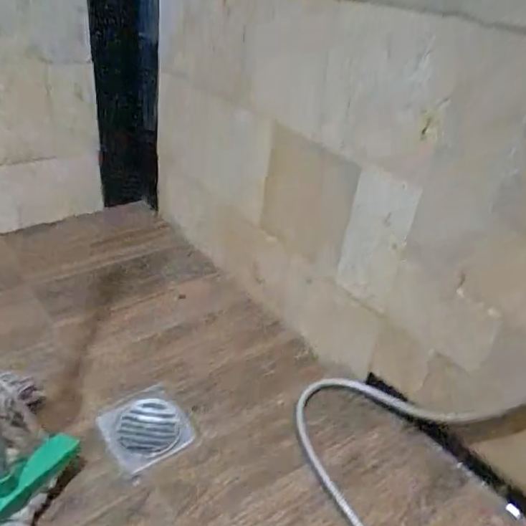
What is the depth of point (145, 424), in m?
0.693
